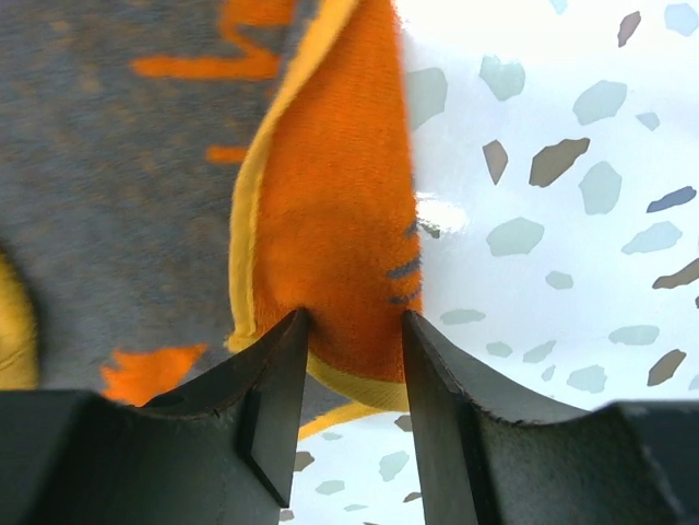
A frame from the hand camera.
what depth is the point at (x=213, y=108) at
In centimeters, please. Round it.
12 centimeters
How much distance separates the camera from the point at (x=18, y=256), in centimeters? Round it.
14 centimeters
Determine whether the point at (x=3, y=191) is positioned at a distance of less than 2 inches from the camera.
no
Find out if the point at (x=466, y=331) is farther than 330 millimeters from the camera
no
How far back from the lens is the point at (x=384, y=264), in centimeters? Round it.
14 centimeters
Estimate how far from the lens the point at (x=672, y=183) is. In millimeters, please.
141 millimeters
